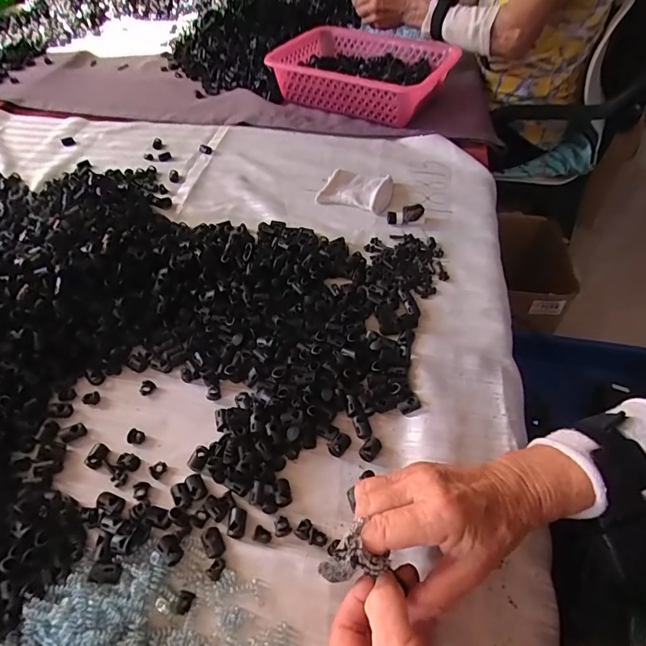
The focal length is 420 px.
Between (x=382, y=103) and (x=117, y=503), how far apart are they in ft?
1.957

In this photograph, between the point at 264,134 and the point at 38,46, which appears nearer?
the point at 264,134

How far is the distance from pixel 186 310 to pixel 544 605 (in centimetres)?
39.8

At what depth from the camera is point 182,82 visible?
31.67 inches

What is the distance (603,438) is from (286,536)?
9.29 inches

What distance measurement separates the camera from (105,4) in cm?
100.2

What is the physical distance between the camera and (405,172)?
57.8 cm

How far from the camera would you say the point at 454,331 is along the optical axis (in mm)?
419

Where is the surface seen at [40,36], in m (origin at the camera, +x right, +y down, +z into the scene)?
(-0.629, -0.639, 0.935)

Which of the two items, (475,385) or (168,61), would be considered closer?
(475,385)

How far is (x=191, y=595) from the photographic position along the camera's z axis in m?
0.295

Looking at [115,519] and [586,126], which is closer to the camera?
[115,519]

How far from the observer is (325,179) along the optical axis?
1.936 ft

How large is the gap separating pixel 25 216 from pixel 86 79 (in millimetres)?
473

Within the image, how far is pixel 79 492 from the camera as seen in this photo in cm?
34.5

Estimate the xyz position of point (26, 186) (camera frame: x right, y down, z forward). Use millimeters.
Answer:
(-430, -198, 609)

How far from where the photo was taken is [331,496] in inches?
13.32

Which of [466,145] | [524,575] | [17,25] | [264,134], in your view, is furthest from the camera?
[17,25]

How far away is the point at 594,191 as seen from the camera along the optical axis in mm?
1029

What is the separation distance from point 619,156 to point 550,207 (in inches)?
8.31

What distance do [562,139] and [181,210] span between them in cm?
58.8

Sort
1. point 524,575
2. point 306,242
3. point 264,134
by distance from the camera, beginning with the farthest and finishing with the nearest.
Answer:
1. point 264,134
2. point 306,242
3. point 524,575

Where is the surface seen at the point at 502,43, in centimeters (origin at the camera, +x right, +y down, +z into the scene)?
(22.4, -34.9, 52.5)
